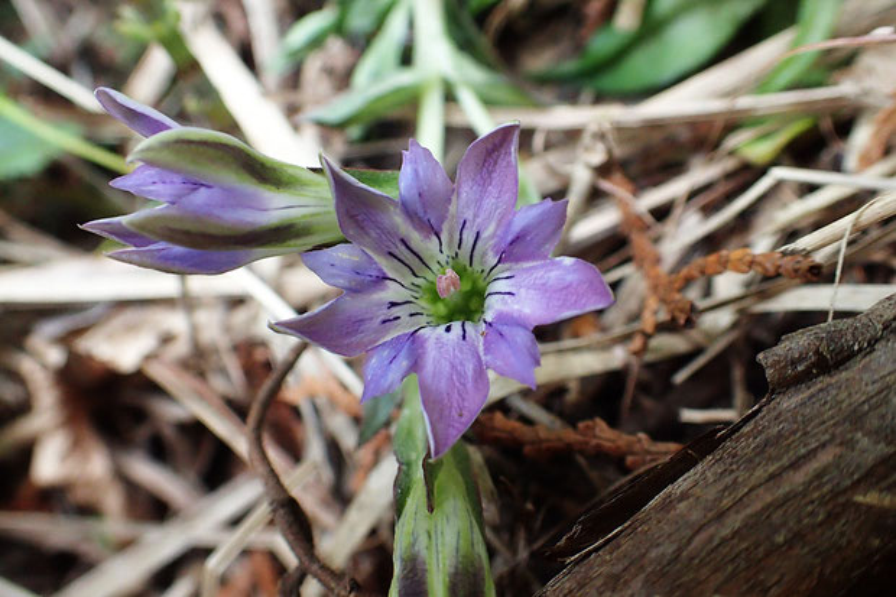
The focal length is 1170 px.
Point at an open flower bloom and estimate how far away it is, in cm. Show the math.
Pixel: (445, 281)
Edge pixels: (362, 399), (549, 200)
Span in the image = √((549 - 362)² + (399 - 200)²) = 273 px
Actual span ≈ 2.0 cm
Distance = focal length · actual span / span in the image = 1170 · 2.0 / 273 = 8.6 cm
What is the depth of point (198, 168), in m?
0.09
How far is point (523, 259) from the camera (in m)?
0.09
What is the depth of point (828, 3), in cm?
11.2
